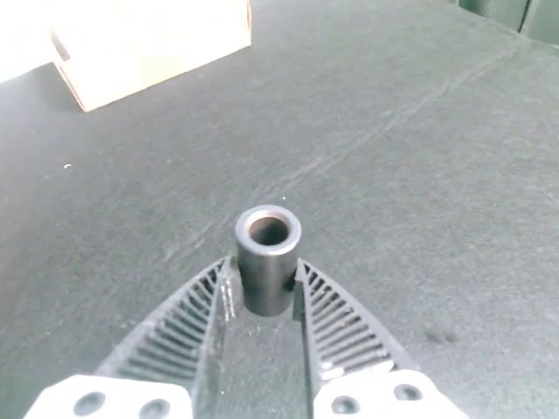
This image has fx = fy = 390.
Question: I'm about to grab the sleeve near (x=268, y=253). How wide is it? Measure in cm. Number only.
Answer: 1.8

